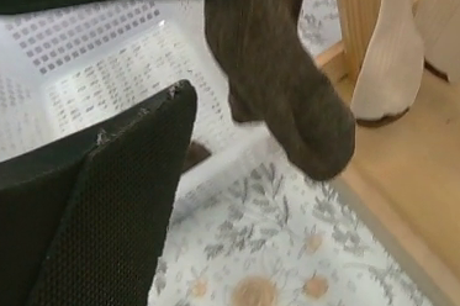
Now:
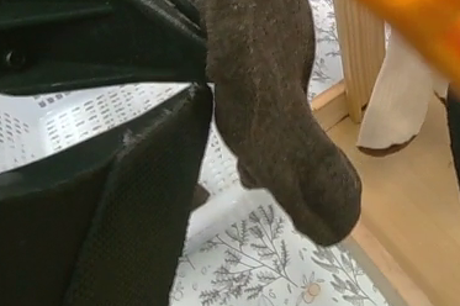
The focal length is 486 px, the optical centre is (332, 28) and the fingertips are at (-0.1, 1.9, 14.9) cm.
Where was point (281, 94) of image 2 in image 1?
[272, 15]
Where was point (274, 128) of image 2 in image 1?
[266, 50]
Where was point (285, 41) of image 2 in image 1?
out of view
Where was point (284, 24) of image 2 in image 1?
out of view
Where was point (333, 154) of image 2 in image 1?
[326, 84]
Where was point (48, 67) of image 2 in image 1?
out of view
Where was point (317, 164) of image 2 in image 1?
[310, 94]
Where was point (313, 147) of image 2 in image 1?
[306, 76]
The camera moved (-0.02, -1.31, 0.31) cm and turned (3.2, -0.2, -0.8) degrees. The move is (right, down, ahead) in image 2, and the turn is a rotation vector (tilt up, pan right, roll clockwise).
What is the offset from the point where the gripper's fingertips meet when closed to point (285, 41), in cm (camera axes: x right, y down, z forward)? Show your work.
Same point in image 1: out of view, so can't triangulate
Estimated depth: about 14.2 cm
Right of the camera = (x - centre x) * depth / focal length = (285 - 332) * 14.2 / 486 = -1.4 cm
Down from the camera = (y - centre y) * depth / focal length = (41 - 28) * 14.2 / 486 = 0.4 cm
Offset = (right, down, depth) - fingertips = (-1.4, 0.4, 14.2) - (-0.1, 1.9, 14.9) = (-1.3, -1.5, -0.7) cm
Is that point where the fingertips would close? maybe
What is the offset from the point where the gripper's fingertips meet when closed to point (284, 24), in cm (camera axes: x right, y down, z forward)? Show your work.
Same point in image 1: out of view, so can't triangulate
Estimated depth: about 14.1 cm
Right of the camera = (x - centre x) * depth / focal length = (284 - 332) * 14.1 / 486 = -1.4 cm
Down from the camera = (y - centre y) * depth / focal length = (24 - 28) * 14.1 / 486 = -0.1 cm
Offset = (right, down, depth) - fingertips = (-1.4, -0.1, 14.1) - (-0.1, 1.9, 14.9) = (-1.3, -2.0, -0.8) cm
Is that point where the fingertips would close? no
